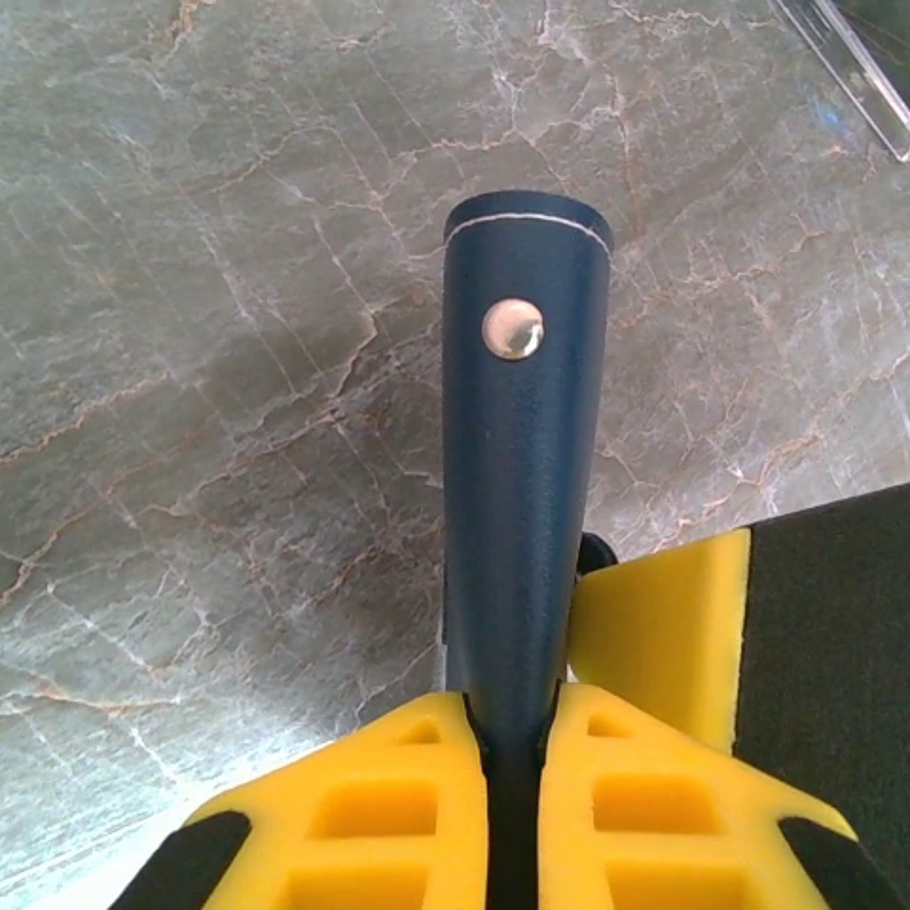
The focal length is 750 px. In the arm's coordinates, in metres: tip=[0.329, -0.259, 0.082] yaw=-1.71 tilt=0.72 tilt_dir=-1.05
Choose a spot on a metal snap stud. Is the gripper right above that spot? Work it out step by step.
Metal snap stud: at (512, 328)
Going straight down, the gripper lands at: (319, 622)
Error right in the picture ≈ -0.004 m
Error up in the picture ≈ 0.050 m
Picture right, in the arm's axes = (cos(yaw), sin(yaw)) = (cos(-1.71), sin(-1.71)) = (-0.139, -0.990)
Picture up, in the arm's axes = (-sin(yaw), cos(yaw)) = (0.990, -0.139)
Move = error right × picture right + error up × picture up = -0.004 × (-0.139, -0.990) + 0.050 × (0.990, -0.139) = (0.050, -0.003) m
Target = tip + move = (0.329, -0.259) + (0.050, -0.003) = (0.379, -0.262) m
Distance to move = √(0.050² + (-0.003)²) = 0.050 m
Lined up (within 0.02 m)? 0.050 ≥ 0.02, so no
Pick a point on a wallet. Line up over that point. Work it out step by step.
Wallet: at (520, 474)
Going straight down, the gripper lands at: (319, 622)
Error right in the picture ≈ -0.005 m (as if seen from straight overhead; perspective puts the point's pixel right of the landing spot)
Error up in the picture ≈ 0.034 m
Picture right, in the arm's axes = (cos(yaw), sin(yaw)) = (cos(-1.71), sin(-1.71)) = (-0.139, -0.990)
Picture up, in the arm's axes = (-sin(yaw), cos(yaw)) = (0.990, -0.139)
Move = error right × picture right + error up × picture up = -0.005 × (-0.139, -0.990) + 0.034 × (0.990, -0.139) = (0.034, 0.000) m
Target = tip + move = (0.329, -0.259) + (0.034, 0.000) = (0.363, -0.259) m
Distance to move = √(0.034² + 0.000²) = 0.034 m
Lined up to begin with (within 0.02 m)? 0.034 ≥ 0.02, so no
